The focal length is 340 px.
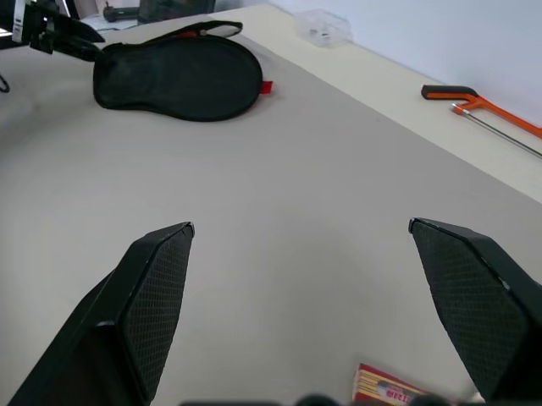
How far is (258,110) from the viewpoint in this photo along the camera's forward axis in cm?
55.1

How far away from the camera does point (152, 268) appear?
7.2 centimetres

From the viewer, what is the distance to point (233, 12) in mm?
899

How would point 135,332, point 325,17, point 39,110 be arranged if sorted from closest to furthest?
point 135,332 → point 39,110 → point 325,17

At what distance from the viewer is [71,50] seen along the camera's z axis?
0.520m

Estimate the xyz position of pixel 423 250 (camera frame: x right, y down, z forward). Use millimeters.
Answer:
(48, 15, 98)

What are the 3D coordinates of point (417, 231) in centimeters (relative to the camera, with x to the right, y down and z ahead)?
(4.8, 1.0, 10.2)

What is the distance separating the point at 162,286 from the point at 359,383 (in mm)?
239

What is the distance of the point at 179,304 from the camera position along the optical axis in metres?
0.090

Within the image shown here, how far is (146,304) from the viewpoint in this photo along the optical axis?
6.8cm

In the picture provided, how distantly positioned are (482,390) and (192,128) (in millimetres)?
481

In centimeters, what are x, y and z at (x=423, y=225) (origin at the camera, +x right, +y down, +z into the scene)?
(4.7, 0.7, 9.9)

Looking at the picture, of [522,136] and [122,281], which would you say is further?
[522,136]

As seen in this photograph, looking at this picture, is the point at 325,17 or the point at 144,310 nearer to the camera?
the point at 144,310

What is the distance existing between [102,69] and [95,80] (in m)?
0.027

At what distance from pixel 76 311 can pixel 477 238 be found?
0.288 ft

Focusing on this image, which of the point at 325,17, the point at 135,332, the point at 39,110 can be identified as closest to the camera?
the point at 135,332

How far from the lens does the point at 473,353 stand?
7.3 cm

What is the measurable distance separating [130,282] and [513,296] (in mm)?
74

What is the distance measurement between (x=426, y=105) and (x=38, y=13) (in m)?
0.640

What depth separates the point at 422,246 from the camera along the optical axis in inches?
3.92

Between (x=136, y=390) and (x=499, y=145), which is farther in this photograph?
(x=499, y=145)

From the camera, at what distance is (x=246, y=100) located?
54.2cm
